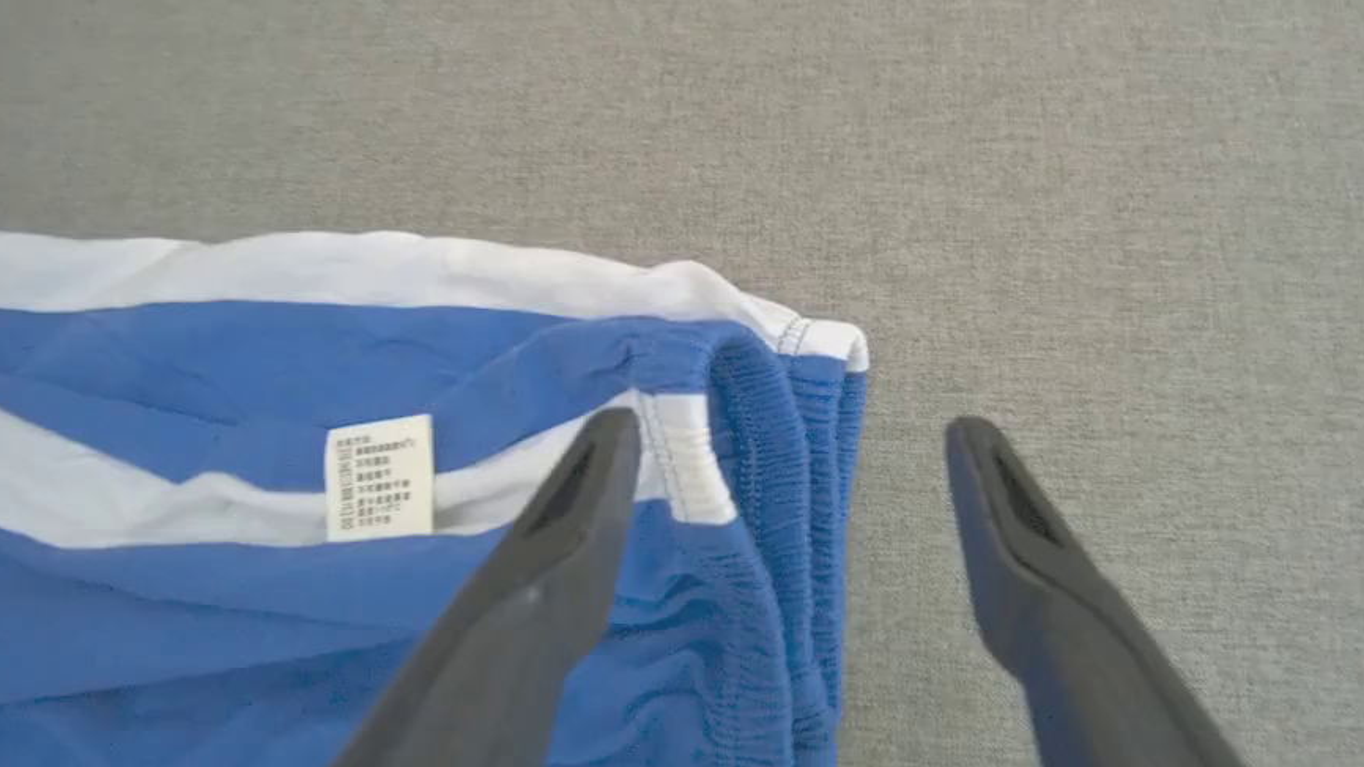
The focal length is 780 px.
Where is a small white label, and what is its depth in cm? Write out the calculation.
Pixel: (377, 454)
Opposite edges: (375, 422), (383, 537)
Size in pixels = √((383 - 375)² + (537 - 422)²) = 115 px
Real size ≈ 2.6 cm
Distance from the camera = focal length × real size / size in pixels = 780 × 2.6 / 115 = 17.6 cm
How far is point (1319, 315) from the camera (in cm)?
19.4
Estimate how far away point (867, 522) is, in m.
0.189
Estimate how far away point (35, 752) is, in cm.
17.8
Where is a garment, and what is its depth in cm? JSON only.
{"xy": [76, 635], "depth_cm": 17.3}
